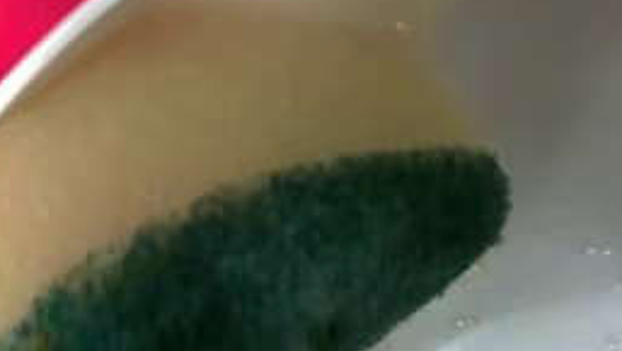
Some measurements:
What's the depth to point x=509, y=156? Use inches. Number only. 4.0
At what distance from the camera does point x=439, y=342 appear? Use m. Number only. 0.110
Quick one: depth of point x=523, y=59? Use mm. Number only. 97
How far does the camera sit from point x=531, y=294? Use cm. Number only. 11.1
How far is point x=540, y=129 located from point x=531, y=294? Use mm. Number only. 24
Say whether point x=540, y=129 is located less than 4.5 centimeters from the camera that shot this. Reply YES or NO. NO.
